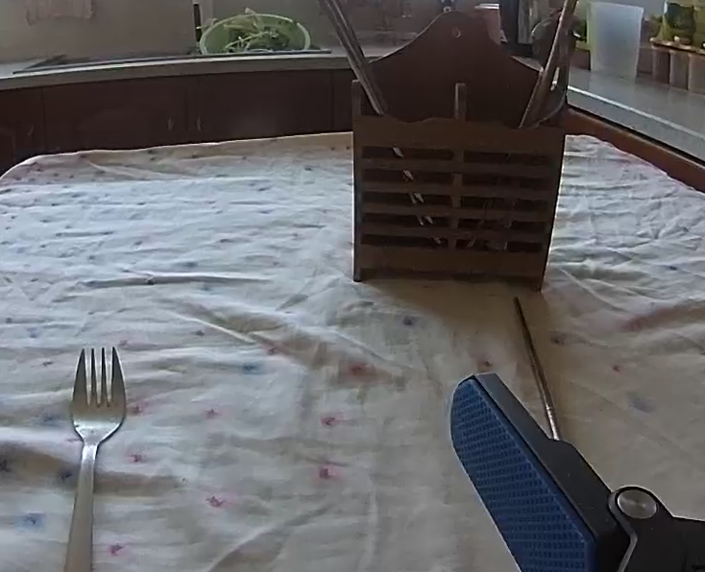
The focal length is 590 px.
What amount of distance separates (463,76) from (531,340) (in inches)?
7.77

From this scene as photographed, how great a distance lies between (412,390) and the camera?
31.5 cm

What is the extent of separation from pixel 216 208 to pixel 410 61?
0.233 meters

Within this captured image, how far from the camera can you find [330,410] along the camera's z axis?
0.969ft

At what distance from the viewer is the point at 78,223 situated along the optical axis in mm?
500

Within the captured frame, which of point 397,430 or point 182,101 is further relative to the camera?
point 182,101

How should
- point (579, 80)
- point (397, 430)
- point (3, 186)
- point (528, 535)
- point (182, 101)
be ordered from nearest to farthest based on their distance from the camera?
point (528, 535), point (397, 430), point (3, 186), point (579, 80), point (182, 101)

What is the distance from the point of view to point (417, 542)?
0.734 ft

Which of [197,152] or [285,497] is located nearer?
[285,497]

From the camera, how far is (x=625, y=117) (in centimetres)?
82.9

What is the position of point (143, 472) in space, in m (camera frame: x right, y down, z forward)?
(-0.088, 0.085, 0.243)

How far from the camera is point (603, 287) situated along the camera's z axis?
0.424 metres

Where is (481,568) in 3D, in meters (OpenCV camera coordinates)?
(0.056, 0.110, 0.212)

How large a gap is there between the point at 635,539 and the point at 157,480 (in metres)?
0.216

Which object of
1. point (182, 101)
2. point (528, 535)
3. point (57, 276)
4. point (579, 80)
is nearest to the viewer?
point (528, 535)

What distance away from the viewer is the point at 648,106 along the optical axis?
851mm

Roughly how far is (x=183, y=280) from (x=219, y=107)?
1.033 metres

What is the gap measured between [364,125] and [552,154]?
13.1cm

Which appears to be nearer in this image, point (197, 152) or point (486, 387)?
point (486, 387)

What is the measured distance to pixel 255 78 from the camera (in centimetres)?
132.0

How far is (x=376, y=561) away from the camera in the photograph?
21.5 cm

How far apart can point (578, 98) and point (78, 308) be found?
0.897m

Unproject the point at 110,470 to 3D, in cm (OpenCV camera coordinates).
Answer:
(-10.3, 8.6, 24.1)
